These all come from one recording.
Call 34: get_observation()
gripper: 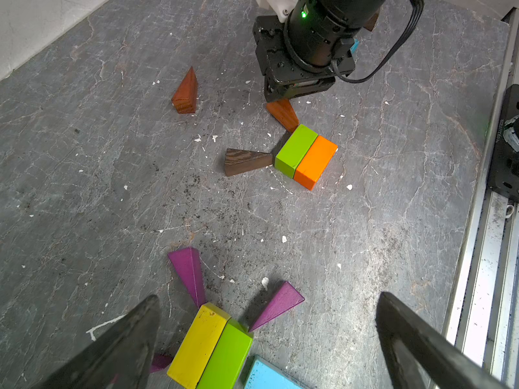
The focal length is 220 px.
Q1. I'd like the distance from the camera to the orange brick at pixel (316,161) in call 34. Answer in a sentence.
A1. The distance between the lens and the orange brick at pixel (316,161) in call 34 is 10.7in.

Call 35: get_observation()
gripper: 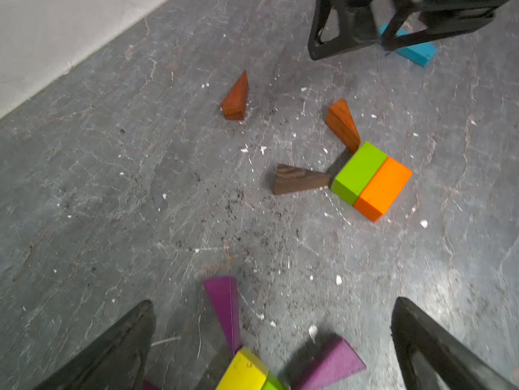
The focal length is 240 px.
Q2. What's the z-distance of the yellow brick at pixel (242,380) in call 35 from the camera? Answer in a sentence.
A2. From where the picture was taken, the yellow brick at pixel (242,380) in call 35 is about 7.8in away.

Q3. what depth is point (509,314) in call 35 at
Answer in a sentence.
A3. By my estimate, point (509,314) in call 35 is 8.5in from the camera.

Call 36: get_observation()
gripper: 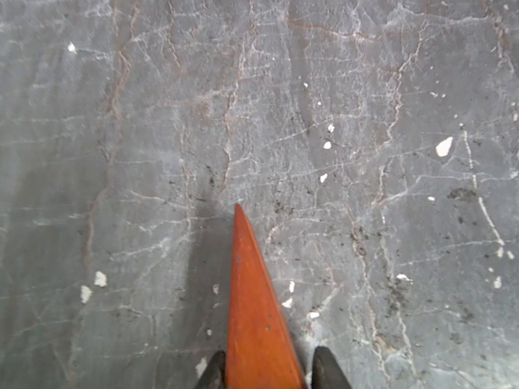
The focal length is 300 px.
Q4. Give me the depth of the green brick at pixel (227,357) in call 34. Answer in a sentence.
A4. The distance from the camera to the green brick at pixel (227,357) in call 34 is 8.2in.

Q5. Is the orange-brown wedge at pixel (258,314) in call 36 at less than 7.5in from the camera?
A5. yep

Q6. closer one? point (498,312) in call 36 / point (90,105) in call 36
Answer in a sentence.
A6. Weighing point (498,312) in call 36 against point (90,105) in call 36 for camera distance, the nearer is point (498,312) in call 36.

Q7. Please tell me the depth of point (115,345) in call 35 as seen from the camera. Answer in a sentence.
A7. From where the picture was taken, point (115,345) in call 35 is about 3.1in away.

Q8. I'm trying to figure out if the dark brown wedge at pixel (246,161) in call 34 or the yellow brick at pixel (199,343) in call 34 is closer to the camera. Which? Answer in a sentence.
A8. Comparing the dark brown wedge at pixel (246,161) in call 34 with the yellow brick at pixel (199,343) in call 34, the nearer to the camera is the yellow brick.

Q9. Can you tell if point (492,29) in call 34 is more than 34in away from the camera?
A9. nope

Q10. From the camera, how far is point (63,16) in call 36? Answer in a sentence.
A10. From where the picture was taken, point (63,16) in call 36 is about 6.1in away.

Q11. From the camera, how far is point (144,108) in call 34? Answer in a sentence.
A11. The camera depth at point (144,108) in call 34 is 13.2in.

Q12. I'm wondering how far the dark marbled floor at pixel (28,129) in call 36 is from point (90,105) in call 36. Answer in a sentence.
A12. The dark marbled floor at pixel (28,129) in call 36 lies at a distance from point (90,105) in call 36 of about 1.2in.

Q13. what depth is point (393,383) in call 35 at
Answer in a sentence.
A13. Point (393,383) in call 35 is at a depth of 8.2in.

